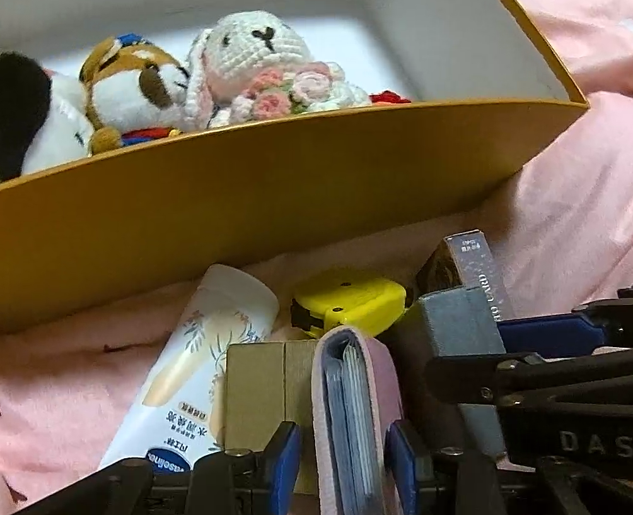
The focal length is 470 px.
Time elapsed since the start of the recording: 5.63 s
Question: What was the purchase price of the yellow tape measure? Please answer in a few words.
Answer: Cannot be determined from the photo

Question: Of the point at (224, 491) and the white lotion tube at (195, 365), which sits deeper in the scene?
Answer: white lotion tube at (195, 365)

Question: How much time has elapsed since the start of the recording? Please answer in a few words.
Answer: 5.63 seconds

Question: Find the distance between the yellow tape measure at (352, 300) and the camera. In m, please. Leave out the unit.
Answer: 0.233

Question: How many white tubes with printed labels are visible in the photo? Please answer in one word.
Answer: One

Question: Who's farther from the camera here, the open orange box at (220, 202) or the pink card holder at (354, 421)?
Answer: open orange box

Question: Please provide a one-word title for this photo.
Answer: Assortment

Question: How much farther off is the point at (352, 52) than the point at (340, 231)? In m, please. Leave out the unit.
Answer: 0.081

